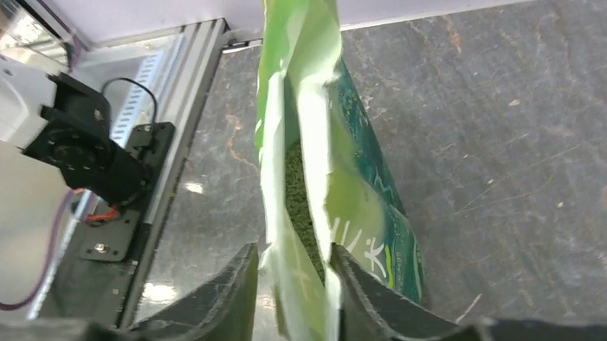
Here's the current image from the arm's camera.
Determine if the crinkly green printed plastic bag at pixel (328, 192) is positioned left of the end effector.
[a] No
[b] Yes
[a] No
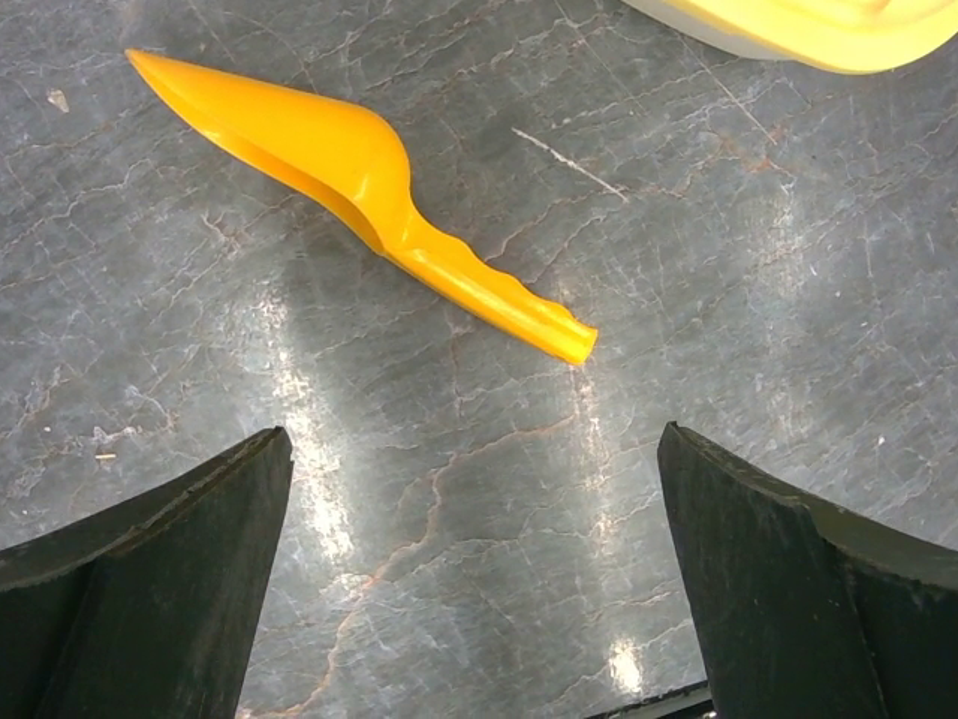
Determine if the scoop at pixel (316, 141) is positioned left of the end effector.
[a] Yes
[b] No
[a] Yes
